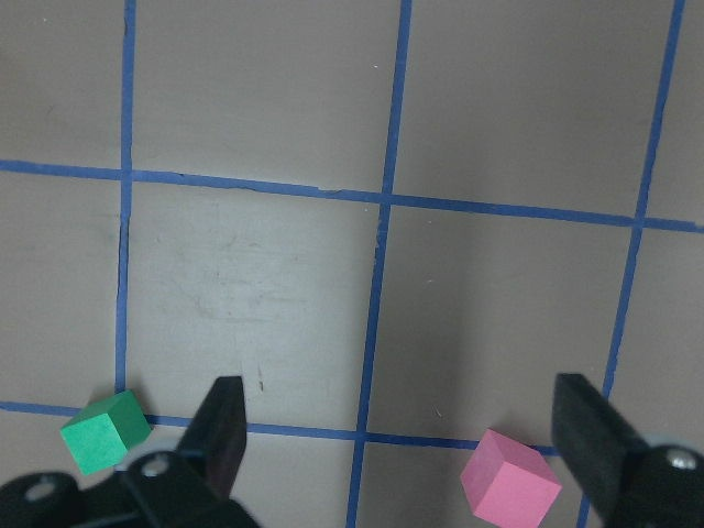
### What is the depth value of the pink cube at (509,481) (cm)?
46.1

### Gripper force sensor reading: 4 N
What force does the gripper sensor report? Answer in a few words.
4 N

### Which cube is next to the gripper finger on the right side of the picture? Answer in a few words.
The pink cube

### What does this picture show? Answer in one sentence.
A view from above of a grey surface marked with a grid of blue lines, with a green cube at the lower left, a pink cube at the lower right, and black gripper fingers at the bottom edge.

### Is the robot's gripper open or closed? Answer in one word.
Open

